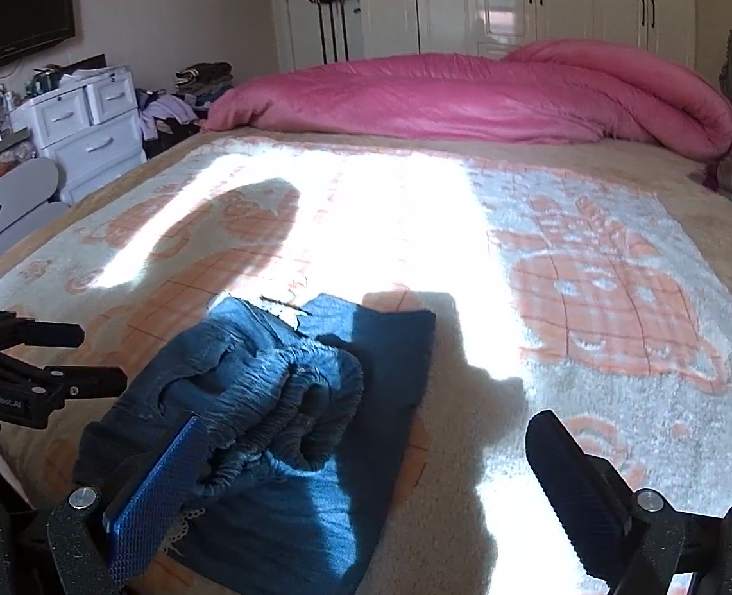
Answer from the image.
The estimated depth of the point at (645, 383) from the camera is 24.2 cm.
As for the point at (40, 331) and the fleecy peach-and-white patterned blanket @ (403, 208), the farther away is the fleecy peach-and-white patterned blanket @ (403, 208).
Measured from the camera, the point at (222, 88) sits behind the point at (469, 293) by 178.8 cm.
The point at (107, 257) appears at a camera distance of 47.6 cm.
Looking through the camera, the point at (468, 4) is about 200.3 cm away.
